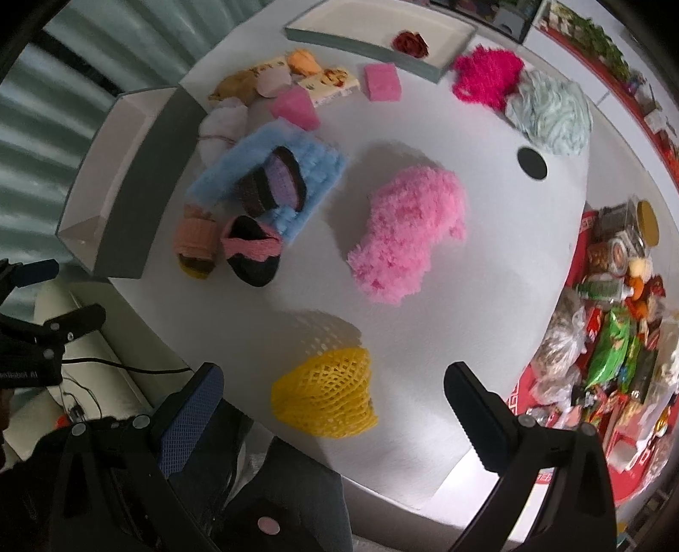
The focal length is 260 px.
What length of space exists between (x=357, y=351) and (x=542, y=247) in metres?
0.266

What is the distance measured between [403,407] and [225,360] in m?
0.217

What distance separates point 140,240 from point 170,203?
2.79 inches

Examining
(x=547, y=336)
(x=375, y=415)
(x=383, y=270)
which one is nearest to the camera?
(x=383, y=270)

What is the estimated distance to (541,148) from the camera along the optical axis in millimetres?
270

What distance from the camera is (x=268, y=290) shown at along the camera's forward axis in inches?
11.40

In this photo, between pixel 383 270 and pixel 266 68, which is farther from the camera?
pixel 266 68

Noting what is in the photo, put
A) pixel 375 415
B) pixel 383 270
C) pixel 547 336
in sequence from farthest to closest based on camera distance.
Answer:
pixel 547 336, pixel 375 415, pixel 383 270

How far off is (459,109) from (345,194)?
0.694 feet

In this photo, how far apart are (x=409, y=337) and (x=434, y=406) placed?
89mm

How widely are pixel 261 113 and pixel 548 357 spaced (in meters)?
0.624

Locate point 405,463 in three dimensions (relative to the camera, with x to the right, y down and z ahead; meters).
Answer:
(0.083, 0.228, 0.257)

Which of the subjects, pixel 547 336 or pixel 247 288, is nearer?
pixel 247 288

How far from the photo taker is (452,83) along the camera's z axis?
0.946ft

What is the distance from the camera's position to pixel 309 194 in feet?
0.923

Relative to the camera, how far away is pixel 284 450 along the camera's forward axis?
282 millimetres

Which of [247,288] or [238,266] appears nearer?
[238,266]

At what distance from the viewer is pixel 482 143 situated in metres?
0.279

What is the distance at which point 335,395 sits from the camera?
0.238m

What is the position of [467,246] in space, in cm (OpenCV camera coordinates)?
(14.3, -3.5, 27.3)

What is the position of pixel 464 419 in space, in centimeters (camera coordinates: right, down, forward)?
(4.7, 5.3, 8.0)

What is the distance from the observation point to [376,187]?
28.7cm

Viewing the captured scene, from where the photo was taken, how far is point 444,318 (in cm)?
26.9
